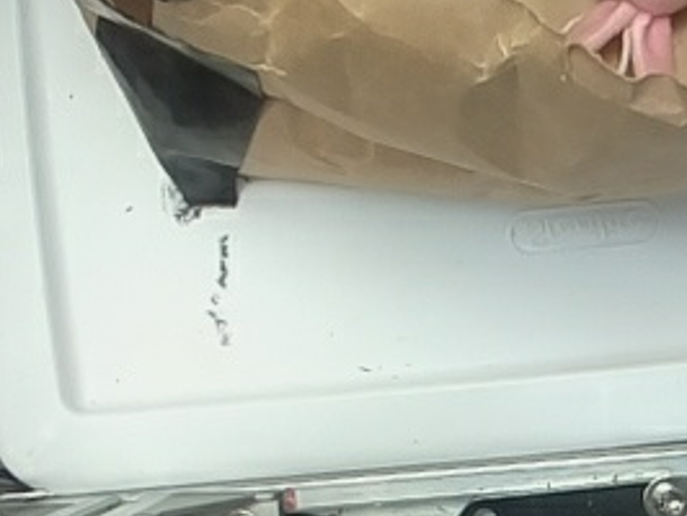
Can you tell me which is farther away, point (259, 465) or the paper bag seen at (479, 78)?
Options: the paper bag seen at (479, 78) | point (259, 465)
Answer: point (259, 465)
Quick one: depth of point (502, 148)?
Options: 25.6cm | 17.9cm
Answer: 17.9cm
For the log: distance between point (244, 230) and the paper bag seen at (479, 78)?
Options: 10.7cm | 15.2cm
Answer: 15.2cm
What is the direct line distance between point (489, 491) and point (502, 148)?
Options: 13.9cm | 7.7cm
Answer: 13.9cm
I'd like the distance from the camera to point (574, 223).
Options: 27.8cm | 43.5cm
Answer: 27.8cm
